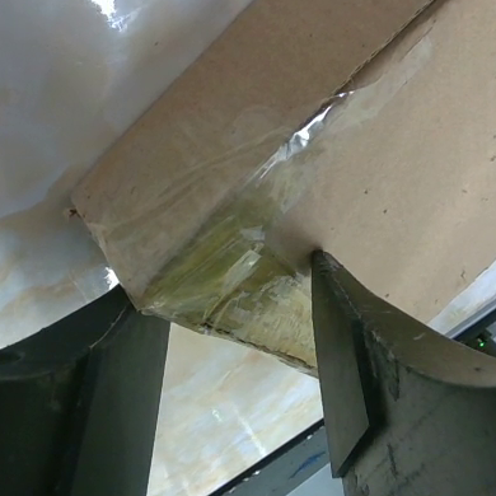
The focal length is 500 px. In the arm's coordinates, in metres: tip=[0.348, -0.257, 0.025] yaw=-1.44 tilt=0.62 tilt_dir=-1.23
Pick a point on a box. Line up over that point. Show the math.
Box: at (369, 120)
Spot straight below the gripper: (238, 264)
Offset right in the image ≈ 0.023 m
Offset up in the image ≈ 0.052 m
Image right, in the arm's axes = (cos(yaw), sin(yaw)) = (cos(-1.44), sin(-1.44)) = (0.130, -0.991)
Image up, in the arm's axes = (-sin(yaw), cos(yaw)) = (0.991, 0.130)
Move = offset right * image right + offset up * image up = 0.023 * (0.130, -0.991) + 0.052 * (0.991, 0.130) = (0.055, -0.016) m
Goal = tip + move = (0.348, -0.257) + (0.055, -0.016) = (0.403, -0.273) m
Distance to move = sqrt(0.055^2 + (-0.016)^2) = 0.057 m
Already lined up (within 0.02 m)? 0.057 >= 0.02, so no
